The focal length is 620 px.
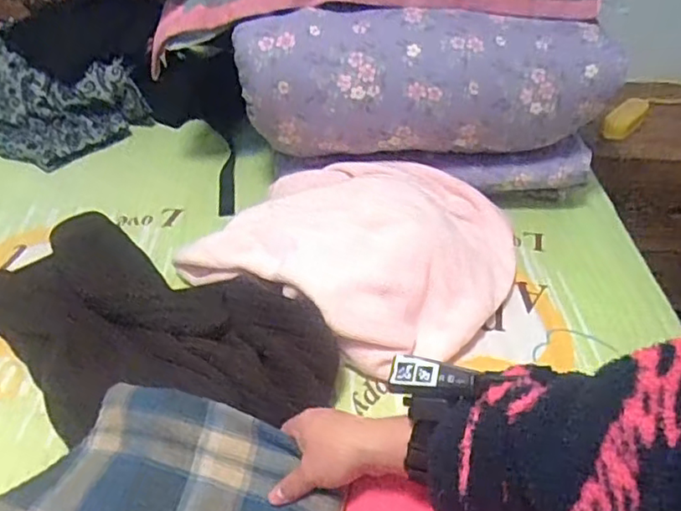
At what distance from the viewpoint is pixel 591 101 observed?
0.87m

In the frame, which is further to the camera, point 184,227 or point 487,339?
point 184,227

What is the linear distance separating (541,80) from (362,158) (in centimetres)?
27.5

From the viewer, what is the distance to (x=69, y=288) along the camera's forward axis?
2.516 feet

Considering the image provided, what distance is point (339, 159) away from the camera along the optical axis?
0.92 metres

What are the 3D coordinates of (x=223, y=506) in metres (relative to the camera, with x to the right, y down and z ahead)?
(-0.101, 0.215, 0.531)

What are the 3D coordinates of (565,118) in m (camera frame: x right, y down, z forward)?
(0.331, -0.201, 0.900)

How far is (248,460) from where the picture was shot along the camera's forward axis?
55.2 centimetres

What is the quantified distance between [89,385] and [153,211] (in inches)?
12.92

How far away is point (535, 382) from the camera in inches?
16.63

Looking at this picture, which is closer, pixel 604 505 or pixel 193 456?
pixel 604 505

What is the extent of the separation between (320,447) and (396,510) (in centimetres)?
8.0

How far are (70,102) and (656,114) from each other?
1.14m

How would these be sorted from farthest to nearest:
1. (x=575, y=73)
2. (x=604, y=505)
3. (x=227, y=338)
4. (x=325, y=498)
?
(x=575, y=73) > (x=227, y=338) > (x=325, y=498) > (x=604, y=505)

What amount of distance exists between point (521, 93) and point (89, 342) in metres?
0.65

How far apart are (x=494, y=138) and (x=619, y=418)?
59.4cm

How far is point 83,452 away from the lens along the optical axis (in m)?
0.61

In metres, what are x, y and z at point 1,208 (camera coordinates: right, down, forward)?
(-0.496, -0.069, 0.916)

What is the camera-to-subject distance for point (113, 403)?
0.63 meters

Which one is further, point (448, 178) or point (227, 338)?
point (448, 178)

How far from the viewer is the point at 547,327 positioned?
80.2cm

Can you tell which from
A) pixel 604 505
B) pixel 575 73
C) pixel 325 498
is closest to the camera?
pixel 604 505

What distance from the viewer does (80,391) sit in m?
0.68
